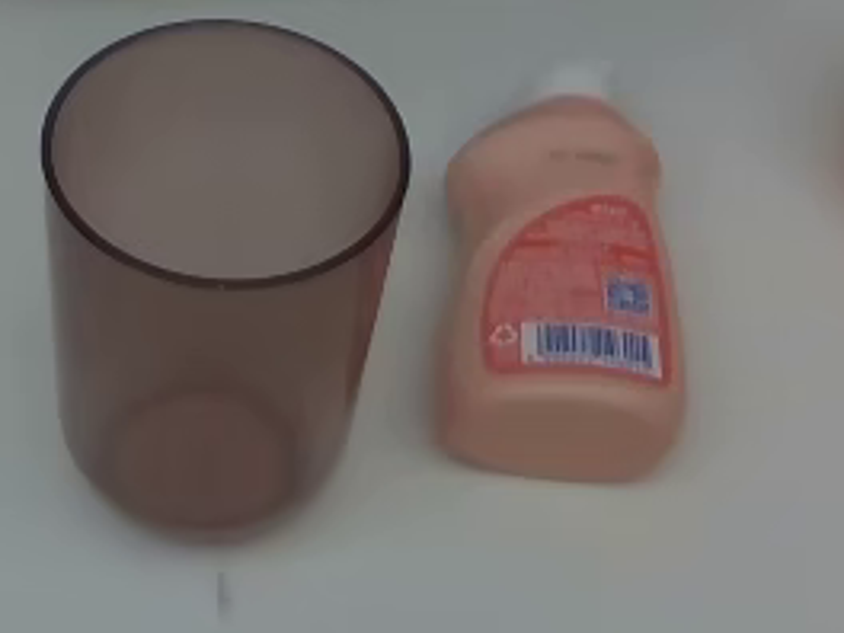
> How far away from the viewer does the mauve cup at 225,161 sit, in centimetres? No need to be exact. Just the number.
38
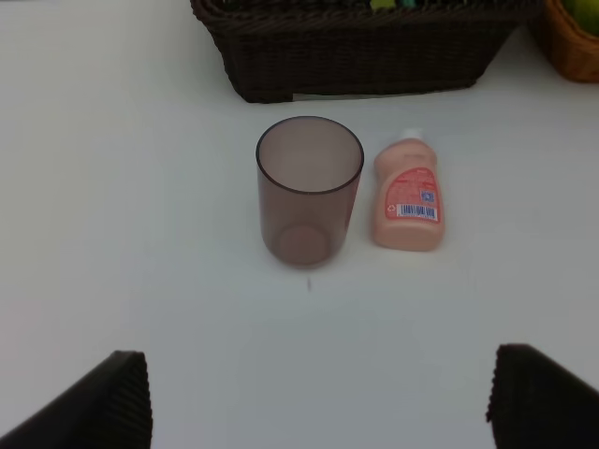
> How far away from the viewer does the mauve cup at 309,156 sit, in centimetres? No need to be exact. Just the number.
38
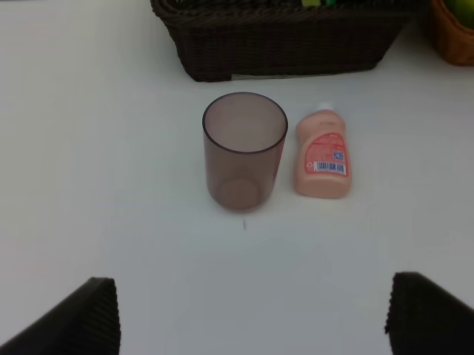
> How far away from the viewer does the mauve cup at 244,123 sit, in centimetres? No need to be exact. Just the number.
38
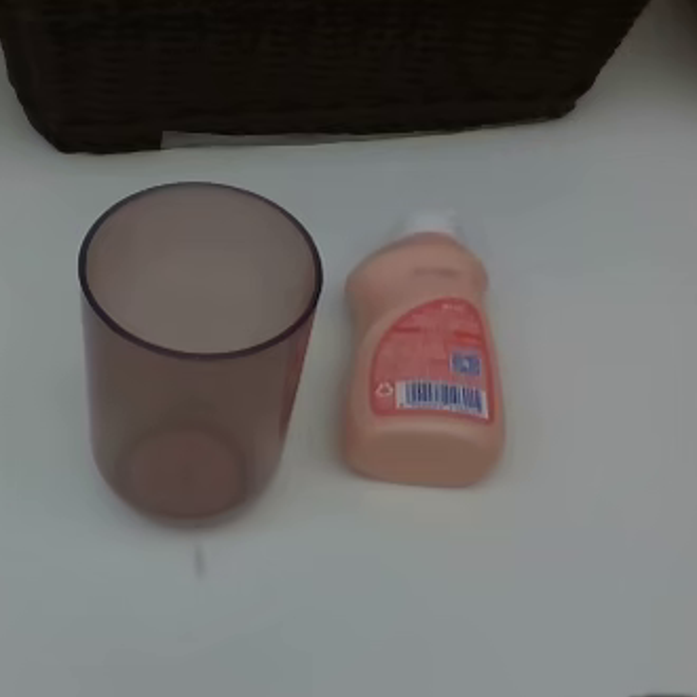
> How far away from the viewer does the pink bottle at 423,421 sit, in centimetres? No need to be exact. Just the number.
41
